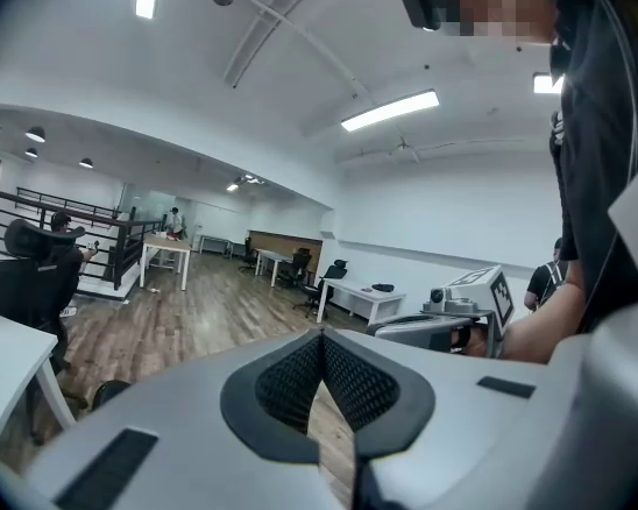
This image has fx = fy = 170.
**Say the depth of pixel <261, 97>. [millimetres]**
1989 millimetres

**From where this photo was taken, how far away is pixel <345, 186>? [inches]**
141.8 inches

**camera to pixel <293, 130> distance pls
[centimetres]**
266.6 centimetres

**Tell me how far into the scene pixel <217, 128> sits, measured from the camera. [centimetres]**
188.4 centimetres

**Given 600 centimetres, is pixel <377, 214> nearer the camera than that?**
Yes

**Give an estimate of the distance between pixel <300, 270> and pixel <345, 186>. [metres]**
2.136 metres

